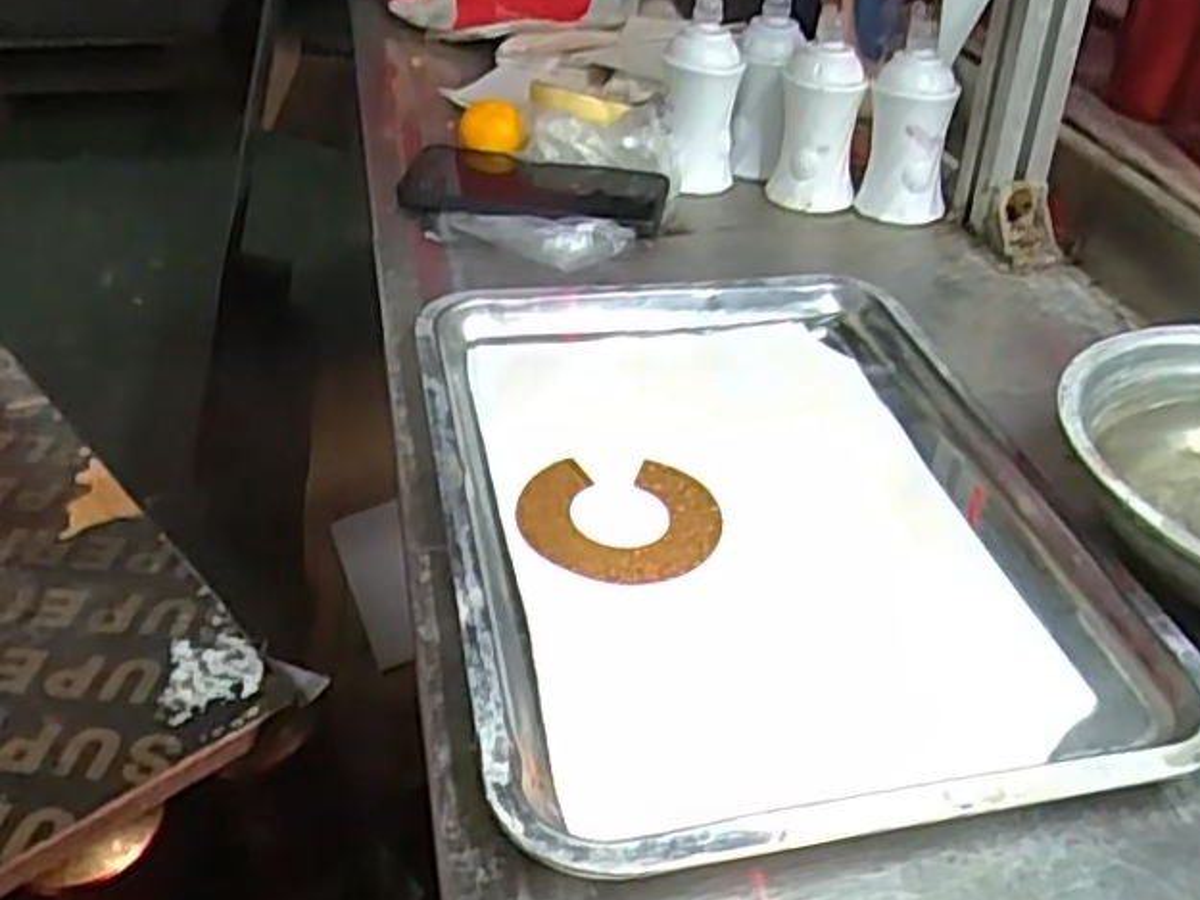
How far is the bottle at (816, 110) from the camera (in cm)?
74.3
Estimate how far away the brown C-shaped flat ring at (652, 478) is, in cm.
46.6
